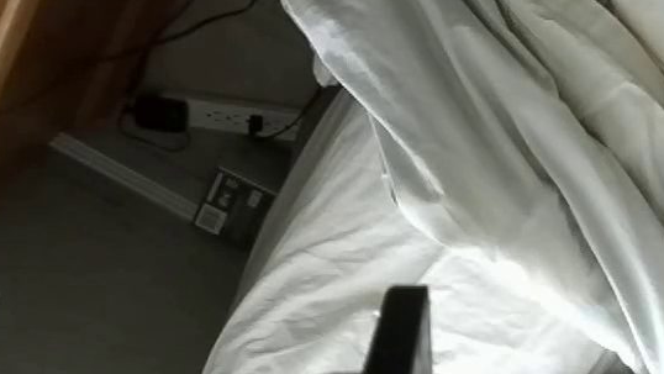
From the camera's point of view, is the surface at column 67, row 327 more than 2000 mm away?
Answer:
No.
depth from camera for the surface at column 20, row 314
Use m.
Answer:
About 1.090 m.
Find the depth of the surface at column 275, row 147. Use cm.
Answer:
About 129.4 cm.
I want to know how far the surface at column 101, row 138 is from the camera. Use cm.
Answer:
About 132.8 cm.
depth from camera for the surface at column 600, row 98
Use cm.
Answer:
About 55.6 cm.
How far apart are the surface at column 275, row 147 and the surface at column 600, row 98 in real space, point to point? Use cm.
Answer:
About 77.7 cm.
